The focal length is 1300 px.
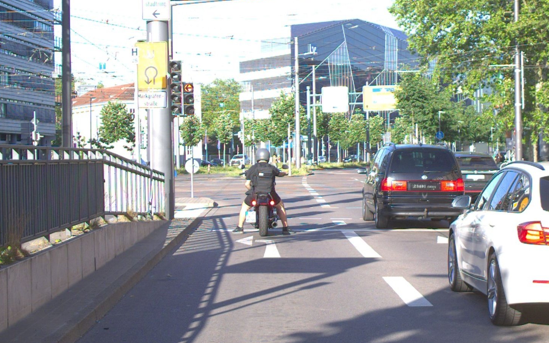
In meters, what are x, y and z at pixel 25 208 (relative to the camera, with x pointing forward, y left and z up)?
(11.18, 2.14, -0.31)

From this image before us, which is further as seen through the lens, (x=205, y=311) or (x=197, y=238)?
(x=197, y=238)

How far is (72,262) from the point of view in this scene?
41.6ft

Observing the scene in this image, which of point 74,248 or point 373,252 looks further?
point 373,252

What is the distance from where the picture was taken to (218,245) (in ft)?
70.9

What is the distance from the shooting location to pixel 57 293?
39.0ft

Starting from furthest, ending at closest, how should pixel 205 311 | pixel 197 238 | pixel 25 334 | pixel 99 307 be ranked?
pixel 197 238 > pixel 205 311 > pixel 99 307 > pixel 25 334

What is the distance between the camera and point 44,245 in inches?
507

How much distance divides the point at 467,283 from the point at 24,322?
5.43 m

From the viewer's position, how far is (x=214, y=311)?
42.3 feet

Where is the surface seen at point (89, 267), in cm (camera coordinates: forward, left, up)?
(1379, 196, -101)

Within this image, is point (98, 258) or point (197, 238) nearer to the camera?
point (98, 258)

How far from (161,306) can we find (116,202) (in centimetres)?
454

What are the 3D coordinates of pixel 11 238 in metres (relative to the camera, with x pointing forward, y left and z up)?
(10.62, 2.15, -0.54)

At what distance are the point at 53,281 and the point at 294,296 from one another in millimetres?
3221

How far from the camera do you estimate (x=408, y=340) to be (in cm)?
1075

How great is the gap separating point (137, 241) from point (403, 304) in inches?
242

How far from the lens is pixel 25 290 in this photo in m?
10.4

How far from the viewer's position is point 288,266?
1771 cm

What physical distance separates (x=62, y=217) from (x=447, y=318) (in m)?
3.96

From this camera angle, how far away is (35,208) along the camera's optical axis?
11.6 metres

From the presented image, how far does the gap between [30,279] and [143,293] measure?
3.73m

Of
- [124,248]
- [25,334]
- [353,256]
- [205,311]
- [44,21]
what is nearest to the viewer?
[25,334]
